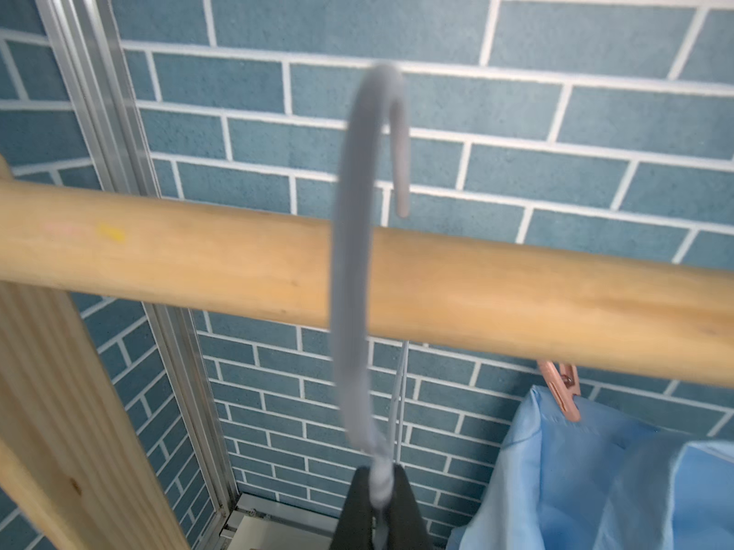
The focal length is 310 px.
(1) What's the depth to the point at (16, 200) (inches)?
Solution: Around 3.5in.
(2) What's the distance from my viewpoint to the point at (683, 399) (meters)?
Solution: Around 0.296m.
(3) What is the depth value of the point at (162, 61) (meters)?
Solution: Around 0.290m.
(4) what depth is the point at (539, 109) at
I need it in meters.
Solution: Around 0.234m.
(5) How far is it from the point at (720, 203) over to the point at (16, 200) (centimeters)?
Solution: Around 38.9cm.
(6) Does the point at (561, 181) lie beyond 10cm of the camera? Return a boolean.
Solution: True
